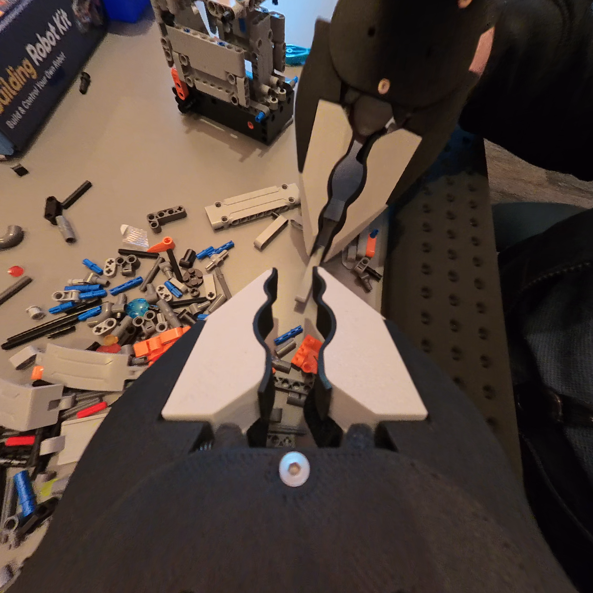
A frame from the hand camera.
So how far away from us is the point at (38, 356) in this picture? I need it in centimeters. Around 16.4 cm
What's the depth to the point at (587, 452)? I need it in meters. Around 0.162 m
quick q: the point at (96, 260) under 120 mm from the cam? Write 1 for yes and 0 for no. 0
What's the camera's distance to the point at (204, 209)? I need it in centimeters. Around 22.8 cm
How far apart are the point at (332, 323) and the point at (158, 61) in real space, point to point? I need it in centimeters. Around 38.6 cm
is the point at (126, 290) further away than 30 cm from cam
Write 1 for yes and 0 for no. 0
